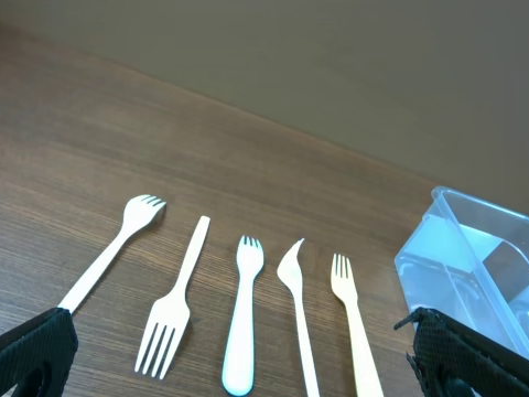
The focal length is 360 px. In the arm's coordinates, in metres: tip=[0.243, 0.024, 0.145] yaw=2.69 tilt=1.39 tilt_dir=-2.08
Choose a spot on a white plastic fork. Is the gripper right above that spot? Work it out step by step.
White plastic fork: pixel (143, 205)
Spot straight below the gripper: below the image
Gap right in the image ≈ -0.054 m
Gap up in the image ≈ 0.207 m
Image right, in the arm's axes = (cos(yaw), sin(yaw)) = (cos(2.69), sin(2.69)) = (-0.900, 0.436)
Image up, in the arm's axes = (-sin(yaw), cos(yaw)) = (-0.436, -0.900)
Move = gap right × image right + gap up × image up = -0.054 × (-0.900, 0.436) + 0.207 × (-0.436, -0.900) = (-0.042, -0.210) m
Goal = tip + move = (0.243, 0.024) + (-0.042, -0.210) = (0.201, -0.186) m
Length of the move = √((-0.042)² + (-0.210)²) = 0.214 m
Lined up (within 0.02 m)? 0.214 ≥ 0.02, so no
